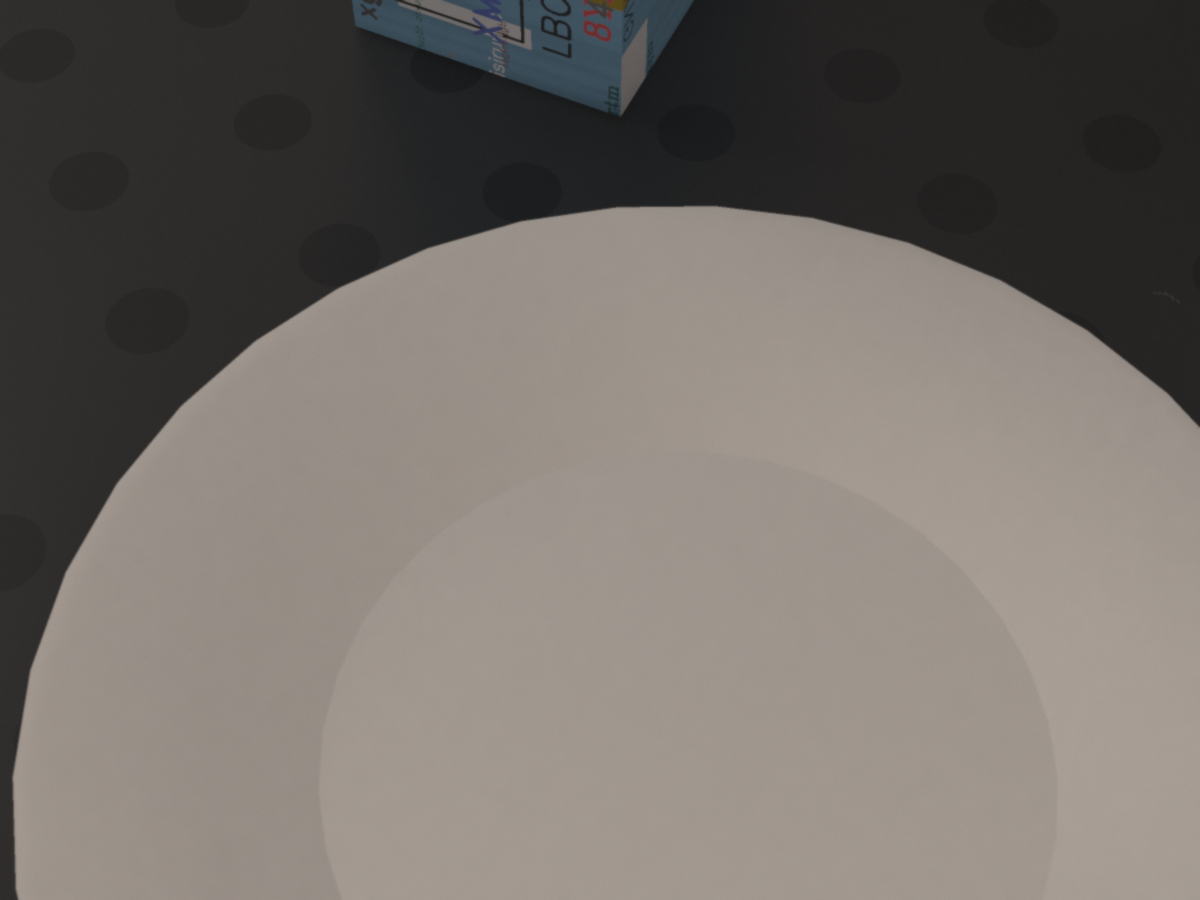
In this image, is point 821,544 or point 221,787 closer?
point 221,787

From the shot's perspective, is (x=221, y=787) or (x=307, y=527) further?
(x=307, y=527)

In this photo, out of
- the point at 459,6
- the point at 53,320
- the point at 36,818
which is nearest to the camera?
the point at 36,818

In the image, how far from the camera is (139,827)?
12.22 inches

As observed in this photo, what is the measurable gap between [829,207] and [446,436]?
3.99 inches

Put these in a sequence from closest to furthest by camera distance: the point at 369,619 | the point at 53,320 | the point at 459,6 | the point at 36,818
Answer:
the point at 36,818 < the point at 369,619 < the point at 53,320 < the point at 459,6

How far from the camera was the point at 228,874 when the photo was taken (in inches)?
12.24

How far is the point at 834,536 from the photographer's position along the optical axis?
0.35 m

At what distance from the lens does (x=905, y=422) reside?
36.2cm

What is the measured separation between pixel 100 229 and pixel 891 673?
188 millimetres

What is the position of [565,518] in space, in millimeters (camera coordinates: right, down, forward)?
(-6, 13, 356)

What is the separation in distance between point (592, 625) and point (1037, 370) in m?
0.10

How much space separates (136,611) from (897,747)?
0.13m

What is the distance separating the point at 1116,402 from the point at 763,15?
13.6 cm

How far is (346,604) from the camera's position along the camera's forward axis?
344 mm

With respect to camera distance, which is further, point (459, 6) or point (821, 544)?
point (459, 6)

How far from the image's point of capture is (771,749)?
33.0 cm

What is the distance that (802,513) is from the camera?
357mm

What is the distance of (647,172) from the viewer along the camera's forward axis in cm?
41.0

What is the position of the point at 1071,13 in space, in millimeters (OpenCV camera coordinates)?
(107, -99, 437)

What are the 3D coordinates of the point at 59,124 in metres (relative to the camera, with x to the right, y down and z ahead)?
(-0.117, -0.071, 0.417)

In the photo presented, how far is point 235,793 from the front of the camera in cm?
32.0

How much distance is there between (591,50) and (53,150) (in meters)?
0.12
